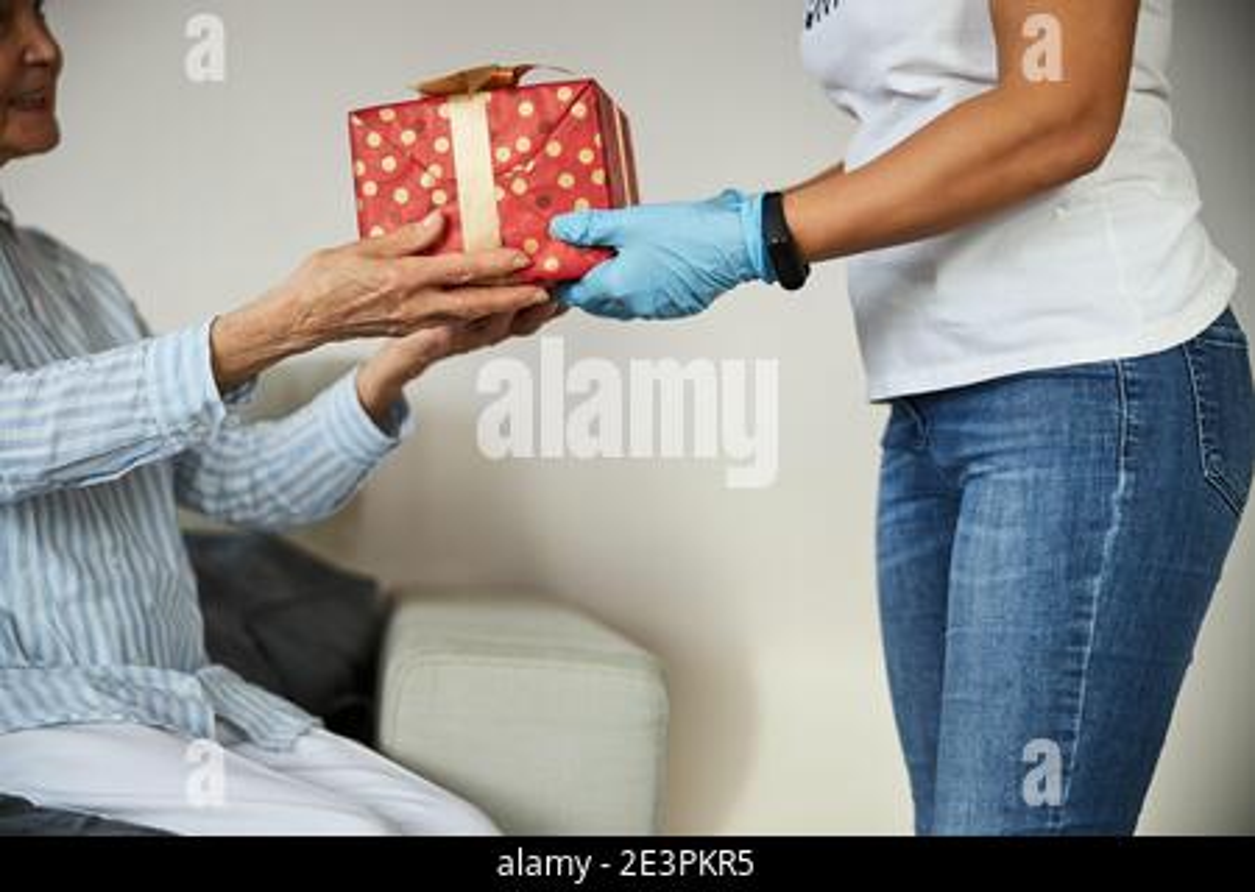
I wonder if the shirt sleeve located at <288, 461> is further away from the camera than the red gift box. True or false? True.
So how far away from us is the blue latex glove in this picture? 177 centimeters.
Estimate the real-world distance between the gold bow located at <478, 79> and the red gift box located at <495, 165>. 6 centimeters.
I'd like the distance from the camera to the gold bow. 180 centimeters.
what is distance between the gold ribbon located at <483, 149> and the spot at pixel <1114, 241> 45 centimeters.
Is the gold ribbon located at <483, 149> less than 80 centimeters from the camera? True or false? False.
